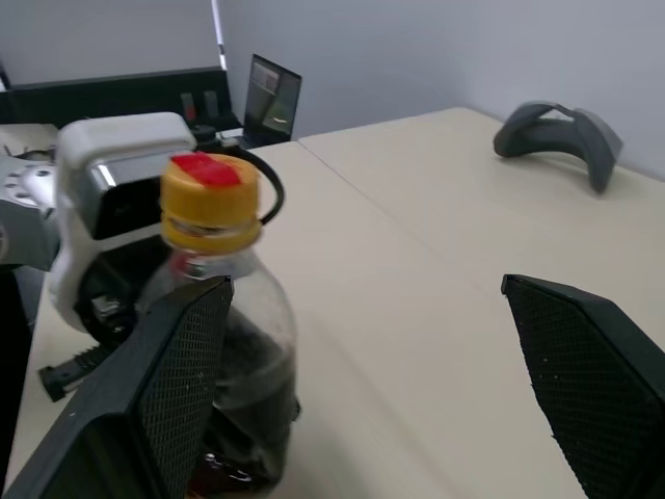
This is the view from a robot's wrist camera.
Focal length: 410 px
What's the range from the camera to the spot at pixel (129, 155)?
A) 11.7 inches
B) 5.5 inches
B) 5.5 inches
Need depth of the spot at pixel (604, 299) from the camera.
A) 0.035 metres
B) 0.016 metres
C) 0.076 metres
C) 0.076 metres
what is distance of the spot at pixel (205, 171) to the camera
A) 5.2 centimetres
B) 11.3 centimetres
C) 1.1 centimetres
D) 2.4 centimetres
B) 11.3 centimetres
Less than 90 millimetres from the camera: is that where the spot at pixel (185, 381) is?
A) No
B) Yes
B) Yes
